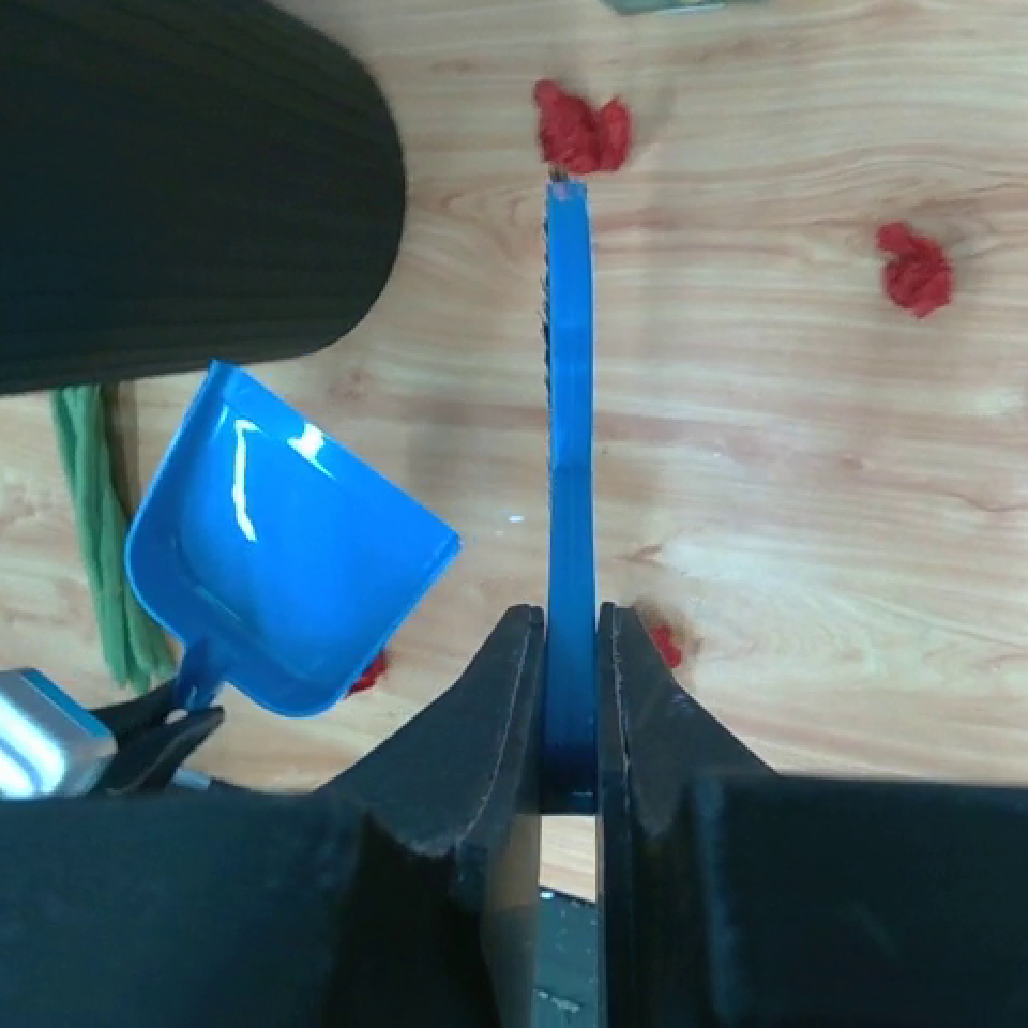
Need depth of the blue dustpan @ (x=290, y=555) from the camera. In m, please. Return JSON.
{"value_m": 0.387}
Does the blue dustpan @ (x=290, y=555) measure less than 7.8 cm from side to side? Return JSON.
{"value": false}
